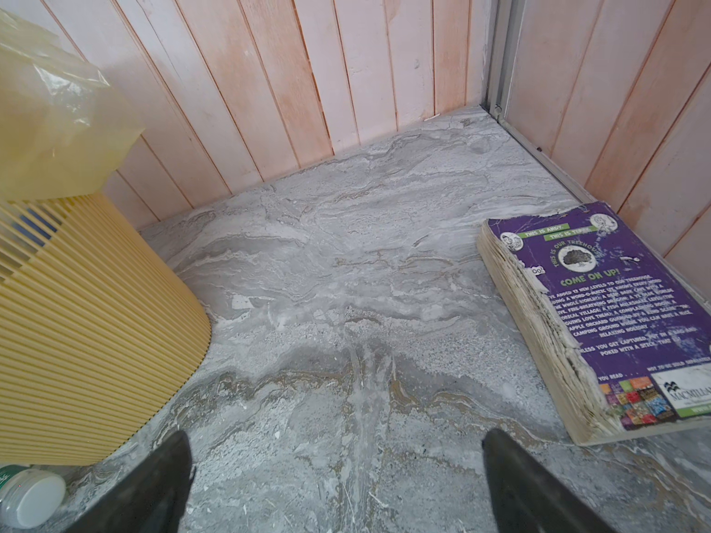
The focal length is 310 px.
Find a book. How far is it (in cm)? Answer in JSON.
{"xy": [644, 370], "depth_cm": 22.7}
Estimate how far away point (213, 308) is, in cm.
40.1
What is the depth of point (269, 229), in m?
0.459
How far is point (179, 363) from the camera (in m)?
0.330
